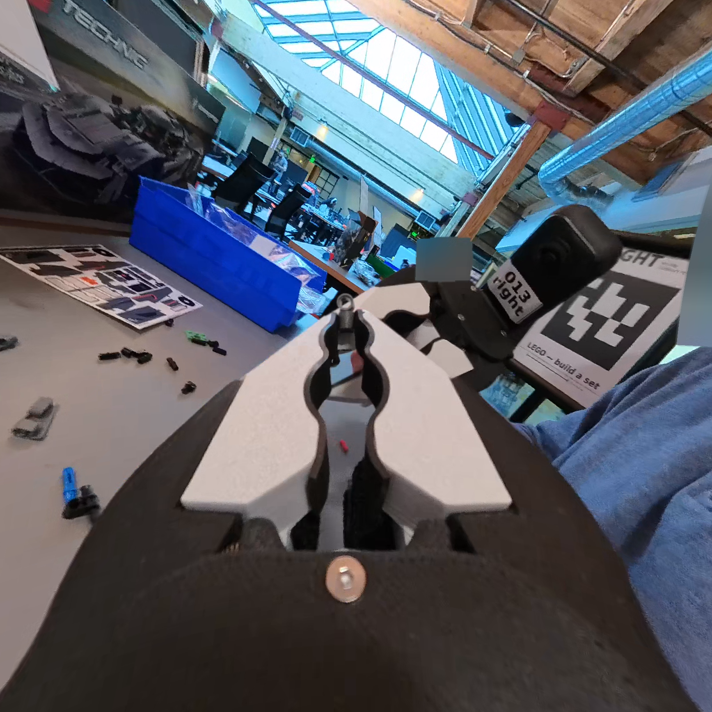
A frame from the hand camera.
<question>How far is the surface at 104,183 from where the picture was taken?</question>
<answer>49 cm, roughly.</answer>
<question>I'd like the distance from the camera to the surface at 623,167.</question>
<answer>I'd estimate 347 cm.</answer>
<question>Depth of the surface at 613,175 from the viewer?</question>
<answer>Looks like 360 cm.</answer>
